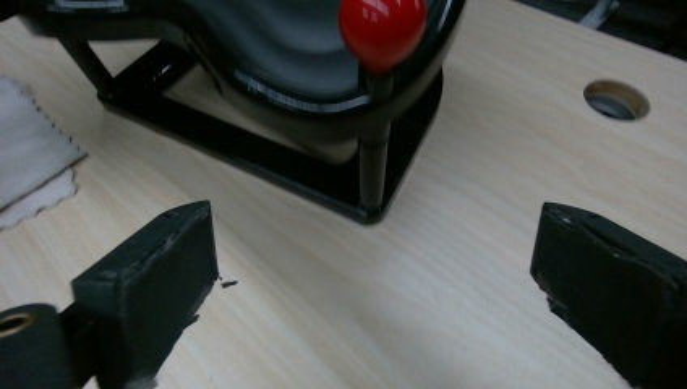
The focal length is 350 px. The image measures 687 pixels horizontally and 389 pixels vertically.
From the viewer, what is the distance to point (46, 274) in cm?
22.4

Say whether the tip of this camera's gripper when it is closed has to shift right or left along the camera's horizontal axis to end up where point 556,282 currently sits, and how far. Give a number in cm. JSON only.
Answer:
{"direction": "right", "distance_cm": 4.2}

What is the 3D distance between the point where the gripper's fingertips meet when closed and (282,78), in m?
0.086

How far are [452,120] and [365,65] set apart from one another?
0.575ft

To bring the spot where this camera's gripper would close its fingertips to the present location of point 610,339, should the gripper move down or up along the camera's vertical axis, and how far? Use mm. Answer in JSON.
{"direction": "down", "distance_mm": 23}

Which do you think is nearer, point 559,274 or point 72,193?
point 559,274

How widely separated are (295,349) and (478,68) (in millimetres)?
283

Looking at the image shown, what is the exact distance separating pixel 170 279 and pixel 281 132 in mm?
108

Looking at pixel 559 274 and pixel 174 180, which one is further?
pixel 174 180

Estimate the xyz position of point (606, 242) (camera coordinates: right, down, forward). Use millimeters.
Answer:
(54, 10, 71)

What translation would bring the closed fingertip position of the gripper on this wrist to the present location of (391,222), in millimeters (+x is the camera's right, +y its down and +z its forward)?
(24, 13, 126)

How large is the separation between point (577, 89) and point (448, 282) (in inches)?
8.87

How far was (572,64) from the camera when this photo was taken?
327 mm

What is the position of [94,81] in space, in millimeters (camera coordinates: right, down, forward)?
(-207, -94, 292)

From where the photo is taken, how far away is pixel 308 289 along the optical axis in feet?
0.704

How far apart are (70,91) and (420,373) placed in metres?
0.370

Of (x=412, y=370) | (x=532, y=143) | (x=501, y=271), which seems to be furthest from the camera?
(x=532, y=143)

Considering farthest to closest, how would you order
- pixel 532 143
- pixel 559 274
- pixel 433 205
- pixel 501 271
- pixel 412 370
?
1. pixel 532 143
2. pixel 433 205
3. pixel 501 271
4. pixel 412 370
5. pixel 559 274

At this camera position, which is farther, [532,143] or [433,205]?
[532,143]

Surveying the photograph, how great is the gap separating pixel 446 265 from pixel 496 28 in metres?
0.270

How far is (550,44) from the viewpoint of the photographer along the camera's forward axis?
13.50 inches

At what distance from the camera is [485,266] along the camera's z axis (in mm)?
220

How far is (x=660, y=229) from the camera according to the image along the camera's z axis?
0.233 meters

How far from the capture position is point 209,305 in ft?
0.691

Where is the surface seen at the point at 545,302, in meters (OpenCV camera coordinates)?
(0.120, 0.064, 0.207)

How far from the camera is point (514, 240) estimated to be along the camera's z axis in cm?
22.9

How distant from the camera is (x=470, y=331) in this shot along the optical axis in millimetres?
199
